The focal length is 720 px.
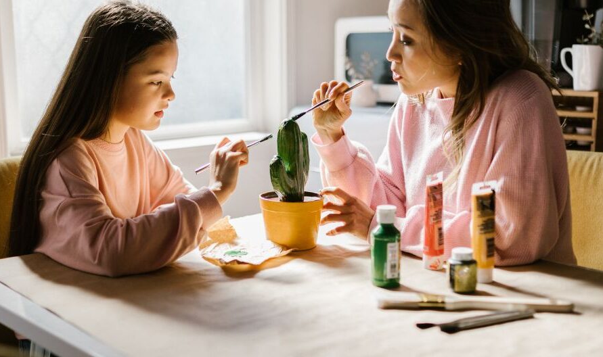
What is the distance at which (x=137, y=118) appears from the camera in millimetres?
1377

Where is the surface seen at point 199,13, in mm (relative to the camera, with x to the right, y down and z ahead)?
(-392, -638, 2796)

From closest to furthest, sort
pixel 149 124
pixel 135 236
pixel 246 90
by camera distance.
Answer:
pixel 135 236 < pixel 149 124 < pixel 246 90

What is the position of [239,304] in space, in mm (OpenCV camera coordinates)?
(-88, 181, 1036)

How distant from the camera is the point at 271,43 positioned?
9.67 feet

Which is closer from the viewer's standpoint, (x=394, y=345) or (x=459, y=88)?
(x=394, y=345)

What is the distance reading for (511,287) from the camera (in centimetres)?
111

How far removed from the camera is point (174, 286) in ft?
3.67

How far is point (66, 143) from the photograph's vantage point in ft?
4.31

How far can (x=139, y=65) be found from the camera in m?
1.35

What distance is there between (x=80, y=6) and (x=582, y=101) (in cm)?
168

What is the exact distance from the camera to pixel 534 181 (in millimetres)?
1202

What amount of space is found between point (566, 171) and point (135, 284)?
749mm

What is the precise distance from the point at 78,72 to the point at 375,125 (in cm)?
142

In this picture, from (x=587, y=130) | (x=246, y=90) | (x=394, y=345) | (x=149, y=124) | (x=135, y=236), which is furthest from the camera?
(x=246, y=90)

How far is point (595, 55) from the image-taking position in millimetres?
2224

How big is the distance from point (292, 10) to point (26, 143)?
1.14 m

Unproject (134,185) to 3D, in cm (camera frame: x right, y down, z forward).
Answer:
(-34, 1, 147)

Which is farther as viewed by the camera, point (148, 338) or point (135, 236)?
point (135, 236)

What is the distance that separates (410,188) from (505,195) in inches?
12.4

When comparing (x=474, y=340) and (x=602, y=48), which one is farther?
(x=602, y=48)

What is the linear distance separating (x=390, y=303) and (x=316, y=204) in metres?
0.35

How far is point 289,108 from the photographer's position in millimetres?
2957
